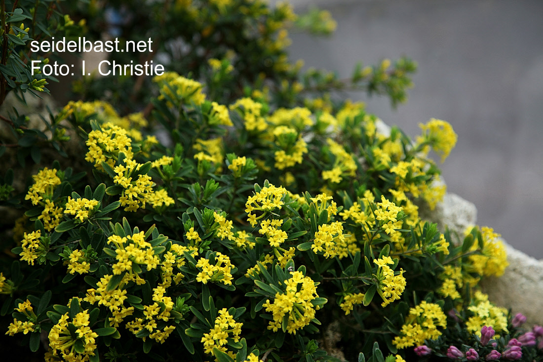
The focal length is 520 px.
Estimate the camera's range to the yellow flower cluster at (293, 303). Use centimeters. 33.0 centimeters
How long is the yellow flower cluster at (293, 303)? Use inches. 1.6 inches
